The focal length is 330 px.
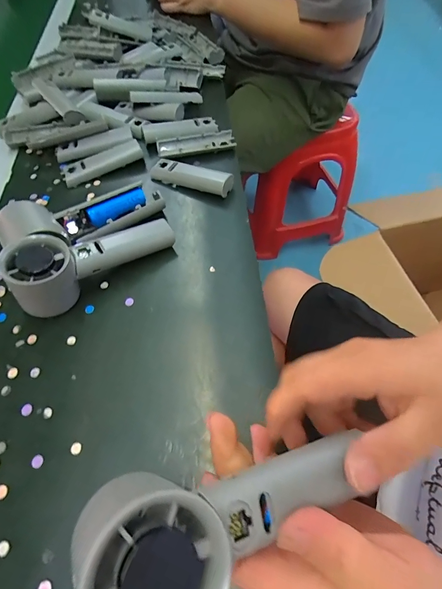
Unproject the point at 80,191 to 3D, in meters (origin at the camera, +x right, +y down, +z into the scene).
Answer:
(-0.181, -0.132, 0.425)

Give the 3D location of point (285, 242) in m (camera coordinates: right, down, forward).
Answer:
(0.265, -0.215, 1.370)

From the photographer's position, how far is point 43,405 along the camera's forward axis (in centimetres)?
27.9

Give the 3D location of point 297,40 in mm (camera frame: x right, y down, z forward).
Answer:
(160, -531, 688)

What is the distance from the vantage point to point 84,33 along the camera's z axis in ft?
2.13

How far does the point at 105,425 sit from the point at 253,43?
0.97m

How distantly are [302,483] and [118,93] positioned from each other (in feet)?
1.79

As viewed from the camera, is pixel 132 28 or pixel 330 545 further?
pixel 132 28

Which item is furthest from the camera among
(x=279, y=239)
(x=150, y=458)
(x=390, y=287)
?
(x=279, y=239)

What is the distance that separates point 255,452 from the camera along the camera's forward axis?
0.732 feet

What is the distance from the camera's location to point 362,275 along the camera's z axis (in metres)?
0.90

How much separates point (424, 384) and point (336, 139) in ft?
3.29

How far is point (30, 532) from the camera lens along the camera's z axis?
23.3cm

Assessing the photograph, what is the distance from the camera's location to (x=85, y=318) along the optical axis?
0.32 metres

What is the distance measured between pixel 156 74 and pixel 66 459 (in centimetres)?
55.1

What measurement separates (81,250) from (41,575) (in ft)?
0.81

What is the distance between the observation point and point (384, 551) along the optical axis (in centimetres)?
15.3

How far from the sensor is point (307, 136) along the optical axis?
0.89 m

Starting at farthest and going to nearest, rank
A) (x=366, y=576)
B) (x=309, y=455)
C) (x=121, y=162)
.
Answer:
(x=121, y=162)
(x=309, y=455)
(x=366, y=576)

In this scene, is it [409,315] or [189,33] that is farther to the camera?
[409,315]

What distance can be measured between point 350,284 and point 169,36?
0.71m

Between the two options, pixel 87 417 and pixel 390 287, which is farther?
pixel 390 287

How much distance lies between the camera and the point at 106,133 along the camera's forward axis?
457 mm
